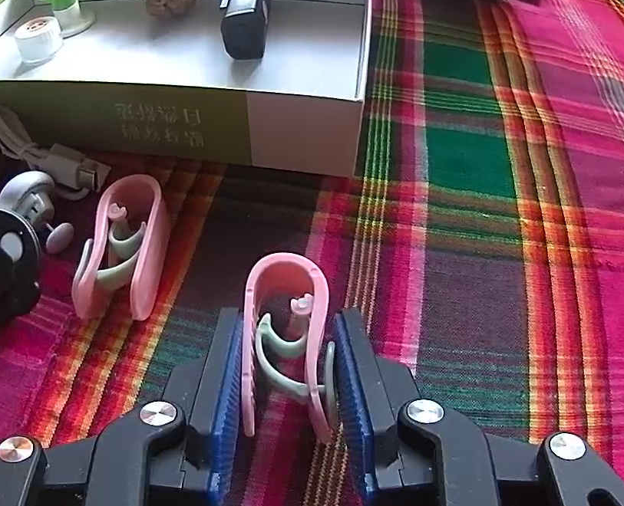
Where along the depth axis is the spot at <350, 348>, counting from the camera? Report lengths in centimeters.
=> about 10.4 cm
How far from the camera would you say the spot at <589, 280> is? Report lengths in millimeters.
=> about 149 mm
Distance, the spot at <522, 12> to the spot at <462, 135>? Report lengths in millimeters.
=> about 155 mm
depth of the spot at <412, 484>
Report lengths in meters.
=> about 0.071 m
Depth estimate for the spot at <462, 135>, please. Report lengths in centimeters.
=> about 18.9 cm
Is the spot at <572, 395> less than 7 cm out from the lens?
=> no
